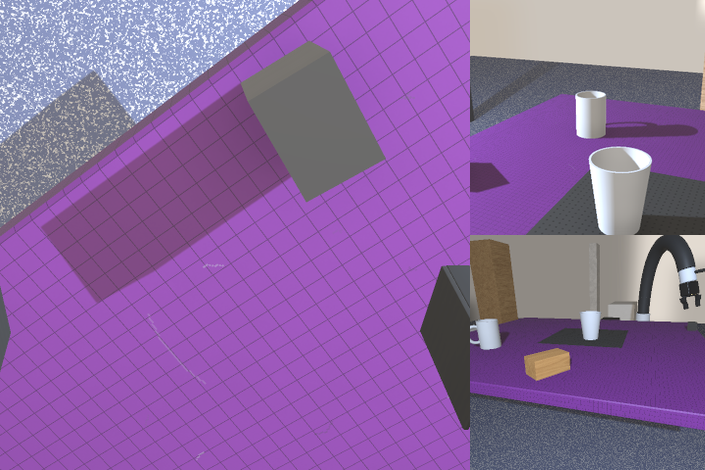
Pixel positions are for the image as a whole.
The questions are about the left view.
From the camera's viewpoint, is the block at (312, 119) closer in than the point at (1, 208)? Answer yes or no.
yes
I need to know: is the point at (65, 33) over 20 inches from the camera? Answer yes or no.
yes
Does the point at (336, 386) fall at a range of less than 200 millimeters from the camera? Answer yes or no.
no
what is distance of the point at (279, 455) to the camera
27.4 centimeters
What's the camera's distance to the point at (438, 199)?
23.4 centimeters
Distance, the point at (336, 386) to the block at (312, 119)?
12.4 centimeters
